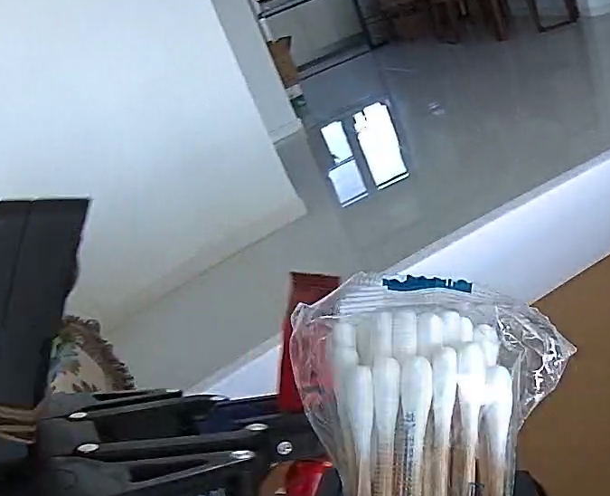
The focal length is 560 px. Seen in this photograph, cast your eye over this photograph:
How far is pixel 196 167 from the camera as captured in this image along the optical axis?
1960mm

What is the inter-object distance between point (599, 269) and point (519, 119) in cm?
208.9

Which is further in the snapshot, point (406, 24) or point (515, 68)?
point (406, 24)

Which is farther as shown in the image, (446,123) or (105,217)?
(446,123)

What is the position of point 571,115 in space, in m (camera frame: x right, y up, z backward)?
(1.118, 0.615, -2.181)

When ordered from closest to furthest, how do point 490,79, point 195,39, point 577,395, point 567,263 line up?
point 577,395 → point 567,263 → point 195,39 → point 490,79

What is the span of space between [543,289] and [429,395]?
0.374 m

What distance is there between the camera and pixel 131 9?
172.9cm

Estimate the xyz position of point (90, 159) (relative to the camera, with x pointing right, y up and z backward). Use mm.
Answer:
(-751, 323, -1832)

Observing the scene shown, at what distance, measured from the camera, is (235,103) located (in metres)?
1.942

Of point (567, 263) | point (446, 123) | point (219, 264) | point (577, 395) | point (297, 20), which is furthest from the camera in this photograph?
point (297, 20)

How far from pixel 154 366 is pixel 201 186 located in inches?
26.14

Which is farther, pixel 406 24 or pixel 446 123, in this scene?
pixel 406 24

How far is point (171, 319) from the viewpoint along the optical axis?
6.179 feet

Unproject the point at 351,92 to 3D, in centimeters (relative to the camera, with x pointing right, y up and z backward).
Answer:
(28.8, 109.1, -380.6)

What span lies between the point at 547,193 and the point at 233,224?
1.719m

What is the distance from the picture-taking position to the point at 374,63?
4.532 meters

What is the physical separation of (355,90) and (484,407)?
394.4 centimetres

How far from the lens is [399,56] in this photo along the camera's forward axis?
4.392 meters

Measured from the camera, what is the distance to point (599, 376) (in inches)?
13.61

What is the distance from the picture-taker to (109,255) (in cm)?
194.8

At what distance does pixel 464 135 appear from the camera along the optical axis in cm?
236.4

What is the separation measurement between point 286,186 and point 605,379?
182.2 centimetres
